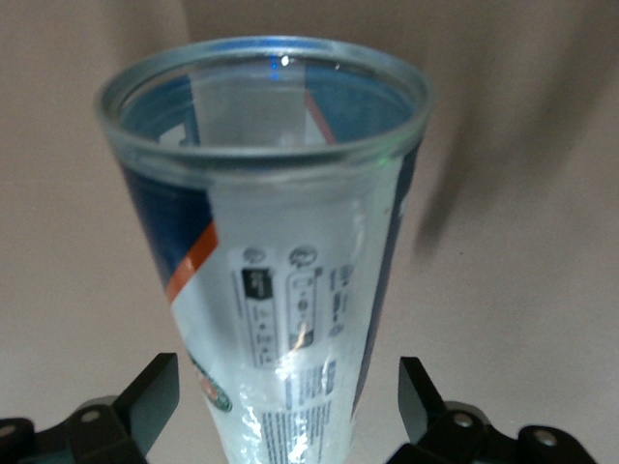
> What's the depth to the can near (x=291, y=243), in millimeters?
72 millimeters from the camera.
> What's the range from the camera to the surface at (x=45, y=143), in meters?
Somewhere near 0.149 meters.
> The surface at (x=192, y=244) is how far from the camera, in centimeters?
Its depth is about 7.6 centimeters.
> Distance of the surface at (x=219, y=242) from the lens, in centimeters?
Roughly 7.3 centimeters from the viewpoint.
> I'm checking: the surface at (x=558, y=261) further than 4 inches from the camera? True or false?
true
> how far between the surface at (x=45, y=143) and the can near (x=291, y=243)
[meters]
Straight line: 0.134 meters.
